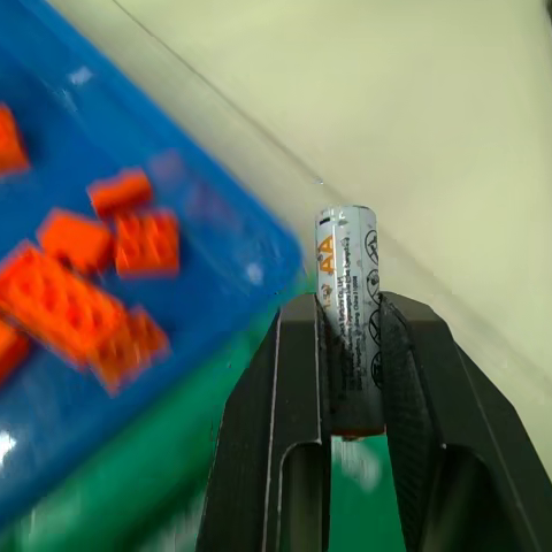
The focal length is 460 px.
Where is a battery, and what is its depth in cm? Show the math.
Location: (346, 238)
Endpoints: (344, 206), (355, 435)
Apparent span = √((355 − 344)² + (435 − 206)²) = 229 px
Real span ≈ 4.7 cm
Depth = focal length × real span / apparent span = 460 × 4.7 / 229 = 9.4 cm
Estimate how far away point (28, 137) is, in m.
0.267
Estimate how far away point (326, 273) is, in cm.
9.6
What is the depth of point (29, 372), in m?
0.206
